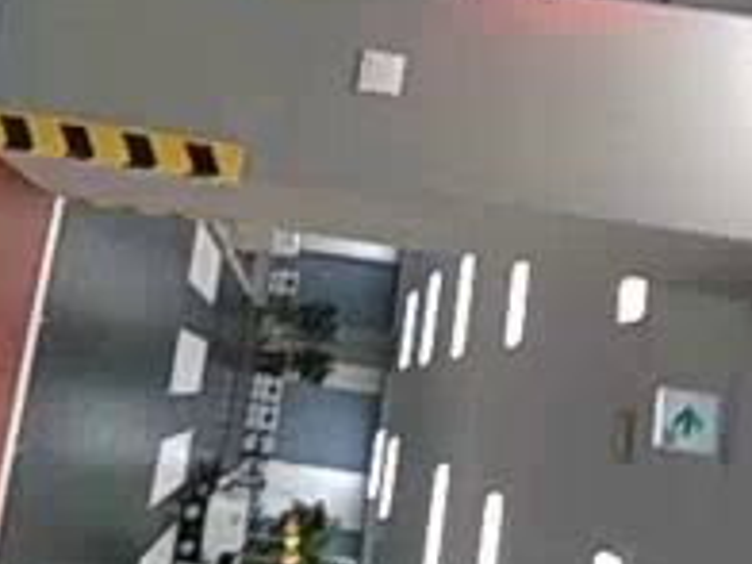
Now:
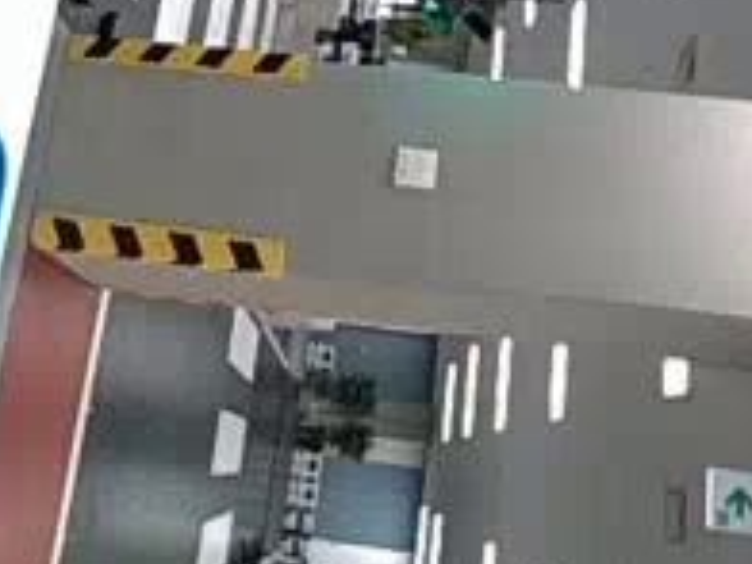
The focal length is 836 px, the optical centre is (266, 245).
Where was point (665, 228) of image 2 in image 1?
[633, 142]
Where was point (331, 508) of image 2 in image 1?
[290, 431]
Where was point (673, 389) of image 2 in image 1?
[628, 315]
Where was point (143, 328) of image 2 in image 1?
[100, 240]
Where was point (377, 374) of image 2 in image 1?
[339, 301]
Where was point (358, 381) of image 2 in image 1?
[320, 308]
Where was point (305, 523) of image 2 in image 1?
[263, 445]
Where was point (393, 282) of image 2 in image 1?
[354, 190]
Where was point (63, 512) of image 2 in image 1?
[13, 425]
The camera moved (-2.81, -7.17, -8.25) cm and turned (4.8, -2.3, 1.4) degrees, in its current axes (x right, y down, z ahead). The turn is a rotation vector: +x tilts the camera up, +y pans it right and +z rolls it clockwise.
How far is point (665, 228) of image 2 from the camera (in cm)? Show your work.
Match in image 1: (633, 142)
Lens distortion: small
With the camera's turn undone = (633, 142) rotated by (-4.8, 2.3, -1.4) degrees = (669, 202)
Disparity in y = 202 - 228 = -26 px
Pixels from centre = 202 - 245 = -43 px
Depth = (focal length * move down - pixels from centre * move ahead) / disparity = (836 * (-7.17) - (-43) * (-8.25)) / (-26) = (-5994.12 - 354.75) / (-26) = -6348.87 / (-26) = 244.2 cm
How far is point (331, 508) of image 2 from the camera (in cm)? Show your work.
Match in image 1: (290, 431)
Lens distortion: small
With the camera's turn undone = (290, 431) rotated by (-4.8, 2.3, -1.4) degrees = (330, 505)
Disparity in y = 505 - 508 = -3 px, too small to triangulate
Estimated depth: about 1221.4 cm
